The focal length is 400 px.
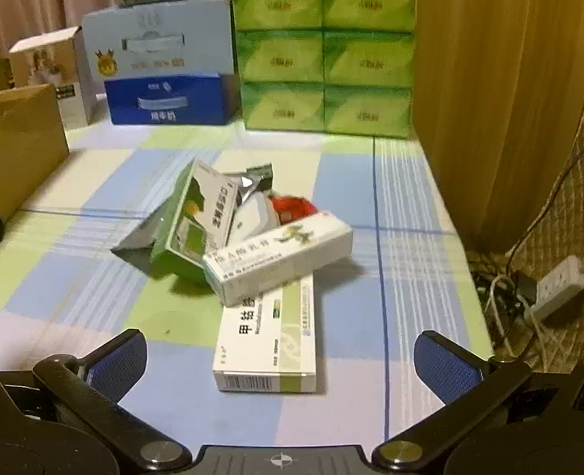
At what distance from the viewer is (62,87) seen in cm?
63.7

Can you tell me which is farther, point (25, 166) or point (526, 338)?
point (526, 338)

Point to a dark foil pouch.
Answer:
(137, 246)

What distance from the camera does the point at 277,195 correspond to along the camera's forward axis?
0.458m

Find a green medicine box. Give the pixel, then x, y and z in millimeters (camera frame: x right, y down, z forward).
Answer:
(195, 229), at (-87, -7, 361)

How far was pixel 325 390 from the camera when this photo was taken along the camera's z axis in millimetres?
286

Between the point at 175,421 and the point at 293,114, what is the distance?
491 mm

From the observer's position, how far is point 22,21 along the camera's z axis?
1.461 m

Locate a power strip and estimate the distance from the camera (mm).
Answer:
(556, 290), 652 mm

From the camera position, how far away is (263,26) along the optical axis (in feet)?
1.790

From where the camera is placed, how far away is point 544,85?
2.433ft

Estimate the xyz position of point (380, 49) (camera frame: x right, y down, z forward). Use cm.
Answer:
(12.9, -26.9, 53.5)

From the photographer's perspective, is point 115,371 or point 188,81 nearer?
point 115,371

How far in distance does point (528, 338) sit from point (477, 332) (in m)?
0.488

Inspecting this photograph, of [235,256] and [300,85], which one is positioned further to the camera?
[300,85]

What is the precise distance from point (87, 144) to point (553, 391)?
0.725 meters

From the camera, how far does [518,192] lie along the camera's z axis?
91.1cm

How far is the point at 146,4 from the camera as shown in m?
0.556

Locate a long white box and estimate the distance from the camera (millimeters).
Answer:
(269, 339), 294 millimeters

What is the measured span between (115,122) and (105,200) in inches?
10.58

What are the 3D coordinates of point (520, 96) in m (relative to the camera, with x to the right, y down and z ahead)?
(0.508, -0.310, 0.765)
